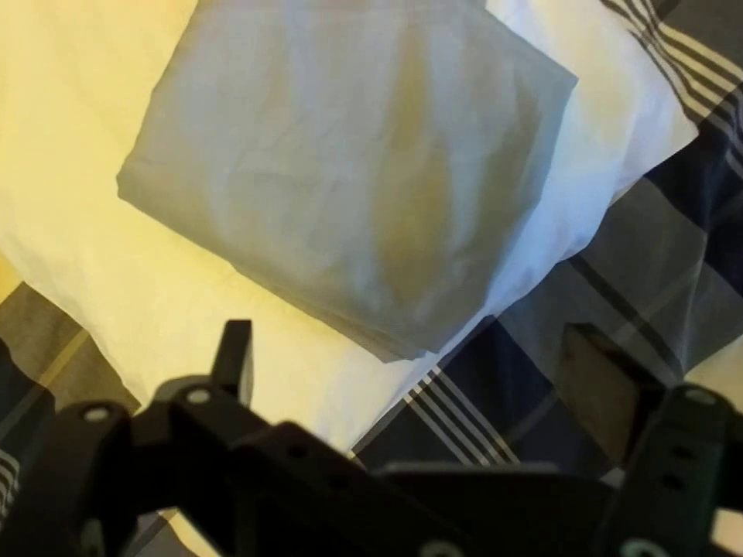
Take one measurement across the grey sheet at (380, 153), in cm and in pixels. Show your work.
True span ≈ 20.6 cm
Opposite edges: (178, 46), (519, 228)
Span in the image = √((519 − 178)² + (228 − 46)²) = 387 px
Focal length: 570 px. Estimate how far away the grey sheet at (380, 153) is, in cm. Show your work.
Depth = focal length × true span / span in the image = 570 × 20.6 / 387 = 30.3 cm
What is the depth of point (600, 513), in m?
0.081
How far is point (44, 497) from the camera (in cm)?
8.7
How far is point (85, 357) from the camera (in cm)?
46.5
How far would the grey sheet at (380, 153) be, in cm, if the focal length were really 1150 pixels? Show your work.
Depth = focal length × true span / span in the image = 1150 × 20.6 / 387 = 61.2 cm
